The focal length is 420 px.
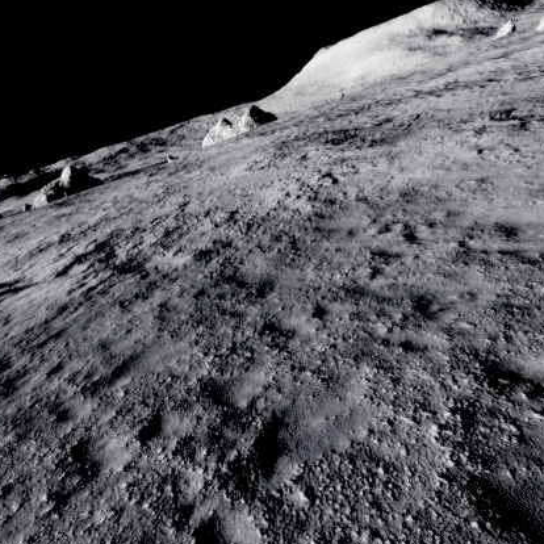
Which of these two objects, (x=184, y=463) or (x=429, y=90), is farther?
(x=429, y=90)

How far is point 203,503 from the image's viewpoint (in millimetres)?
4304

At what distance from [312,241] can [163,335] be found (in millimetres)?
6230

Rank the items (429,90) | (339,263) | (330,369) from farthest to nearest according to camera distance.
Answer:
1. (429,90)
2. (339,263)
3. (330,369)

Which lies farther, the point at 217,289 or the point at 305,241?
the point at 305,241

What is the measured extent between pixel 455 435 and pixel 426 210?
32.1 feet

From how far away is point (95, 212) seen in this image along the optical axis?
132 feet

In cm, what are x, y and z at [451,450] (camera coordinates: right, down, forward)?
(186, 188, 443)

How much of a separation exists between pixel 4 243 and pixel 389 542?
44434 mm

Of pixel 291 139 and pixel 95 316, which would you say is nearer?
pixel 95 316

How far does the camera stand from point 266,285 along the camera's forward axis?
10898mm

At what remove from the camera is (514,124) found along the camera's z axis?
845 inches

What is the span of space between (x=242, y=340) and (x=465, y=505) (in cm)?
494

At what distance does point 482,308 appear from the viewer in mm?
7358

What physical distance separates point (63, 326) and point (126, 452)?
7.32m

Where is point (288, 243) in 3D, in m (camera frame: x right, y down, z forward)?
(0.48, -0.87, 14.01)

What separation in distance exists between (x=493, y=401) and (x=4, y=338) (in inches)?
493

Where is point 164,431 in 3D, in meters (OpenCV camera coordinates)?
(-1.54, 2.29, 5.72)

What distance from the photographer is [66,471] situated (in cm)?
525

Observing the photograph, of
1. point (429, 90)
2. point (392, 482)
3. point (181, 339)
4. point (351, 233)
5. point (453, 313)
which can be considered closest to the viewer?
point (392, 482)

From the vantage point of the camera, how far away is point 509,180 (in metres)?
13.9

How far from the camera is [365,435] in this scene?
487 cm

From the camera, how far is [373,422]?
5.07 m
